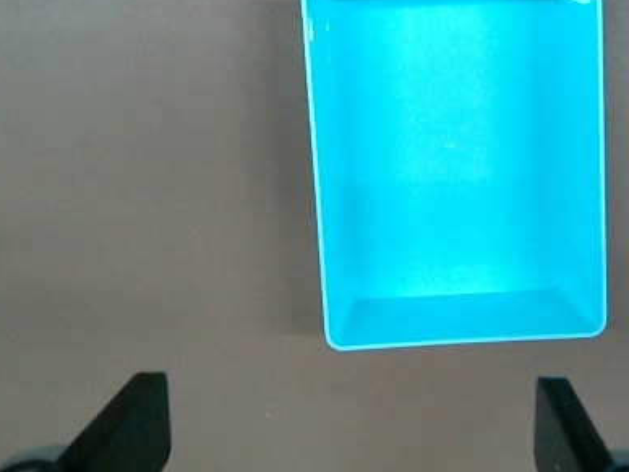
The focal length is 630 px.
**How far apart are the jaw tips and the bin at <461, 312>? Tell me briefly.**
My estimate: 0.433m.

